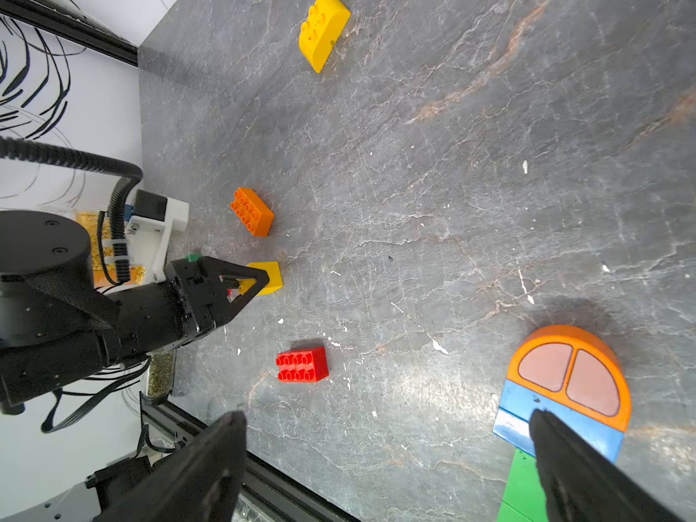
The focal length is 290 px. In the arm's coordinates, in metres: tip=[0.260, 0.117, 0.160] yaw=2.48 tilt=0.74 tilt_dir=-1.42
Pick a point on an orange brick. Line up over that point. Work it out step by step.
Orange brick: at (256, 216)
Where the gripper would land: (502, 335)
Error right in the picture ~ -0.288 m
Error up in the picture ~ 0.106 m
Picture right, in the arm's axes = (cos(yaw), sin(yaw)) = (cos(2.48), sin(2.48)) = (-0.789, 0.614)
Picture up, in the arm's axes = (-sin(yaw), cos(yaw)) = (-0.614, -0.789)
Move = error right * picture right + error up * picture up = -0.288 * (-0.789, 0.614) + 0.106 * (-0.614, -0.789) = (0.162, -0.260) m
New position = tip + move = (0.260, 0.117) + (0.162, -0.260) = (0.422, -0.143) m
Distance to move = sqrt(0.162**2 + (-0.260)**2) = 0.306 m
Lined up before moving (within 0.02 m)? 0.306 >= 0.02, so no
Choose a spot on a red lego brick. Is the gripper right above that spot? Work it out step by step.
Red lego brick: at (303, 365)
Where the gripper would land: (502, 335)
Error right in the picture ~ -0.211 m
Error up in the picture ~ -0.055 m
Picture right, in the arm's axes = (cos(yaw), sin(yaw)) = (cos(2.48), sin(2.48)) = (-0.789, 0.614)
Picture up, in the arm's axes = (-sin(yaw), cos(yaw)) = (-0.614, -0.789)
Move = error right * picture right + error up * picture up = -0.211 * (-0.789, 0.614) + (-0.055) * (-0.614, -0.789) = (0.200, -0.086) m
New position = tip + move = (0.260, 0.117) + (0.200, -0.086) = (0.460, 0.031) m
Distance to move = sqrt(0.200**2 + (-0.086)**2) = 0.218 m
Lined up (within 0.02 m)? 0.218 >= 0.02, so no
